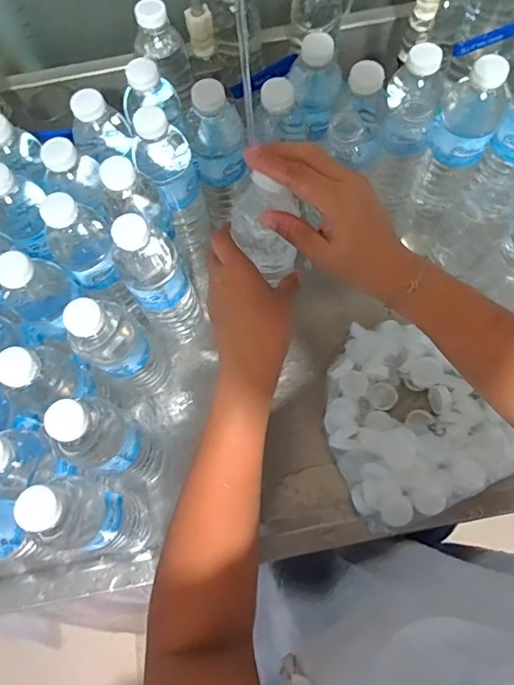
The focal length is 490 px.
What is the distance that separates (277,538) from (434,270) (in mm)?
324

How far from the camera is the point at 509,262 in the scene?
607 millimetres

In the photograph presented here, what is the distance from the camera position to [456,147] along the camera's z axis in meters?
0.517

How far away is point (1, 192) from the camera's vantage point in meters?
0.451

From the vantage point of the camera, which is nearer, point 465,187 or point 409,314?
point 409,314

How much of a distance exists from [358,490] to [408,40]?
20.24 inches

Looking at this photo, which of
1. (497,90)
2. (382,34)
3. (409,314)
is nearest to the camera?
(409,314)

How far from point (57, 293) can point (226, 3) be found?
1.182 ft

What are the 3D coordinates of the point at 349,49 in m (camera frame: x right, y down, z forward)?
(0.128, -0.407, 0.678)

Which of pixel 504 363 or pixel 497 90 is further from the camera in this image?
pixel 497 90

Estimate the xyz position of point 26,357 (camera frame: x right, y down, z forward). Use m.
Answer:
(-0.186, 0.012, 0.393)

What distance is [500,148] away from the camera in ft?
1.740

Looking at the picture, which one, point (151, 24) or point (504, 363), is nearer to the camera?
point (504, 363)

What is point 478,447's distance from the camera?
1.673 ft

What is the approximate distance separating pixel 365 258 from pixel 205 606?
0.879 ft

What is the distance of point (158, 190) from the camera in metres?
0.507

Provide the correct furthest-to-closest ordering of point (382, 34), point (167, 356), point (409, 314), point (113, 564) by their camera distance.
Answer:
1. point (382, 34)
2. point (167, 356)
3. point (113, 564)
4. point (409, 314)

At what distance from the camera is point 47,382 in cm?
46.7

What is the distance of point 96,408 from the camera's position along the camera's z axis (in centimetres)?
46.3

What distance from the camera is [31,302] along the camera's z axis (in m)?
0.466

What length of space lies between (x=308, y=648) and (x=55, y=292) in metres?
0.380

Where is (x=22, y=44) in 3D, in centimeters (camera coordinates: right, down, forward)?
(-32.4, -41.3, 67.4)

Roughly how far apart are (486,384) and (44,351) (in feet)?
1.300
